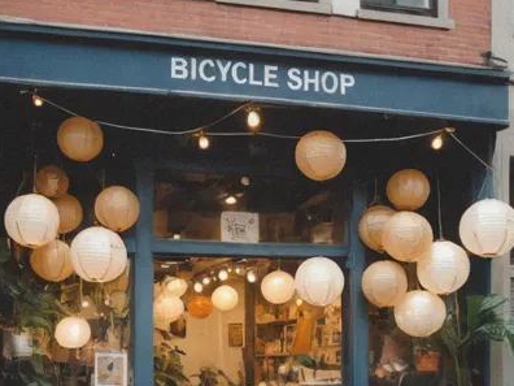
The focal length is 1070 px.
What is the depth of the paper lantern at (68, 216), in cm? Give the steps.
Edge pixels: (65, 194), (72, 232)
Real size ≈ 36.7 cm
Size in pixels = √((72 - 65)² + (232 - 194)²) = 39 px
Depth = focal length × real size / size in pixels = 1070 × 36.7 / 39 = 1006.9 cm
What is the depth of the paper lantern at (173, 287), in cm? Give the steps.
Edge pixels: (161, 286), (187, 286)
Real size ≈ 34.1 cm
Size in pixels = 187 - 161 = 26 px
Depth = focal length × real size / size in pixels = 1070 × 34.1 / 26 = 1403.3 cm
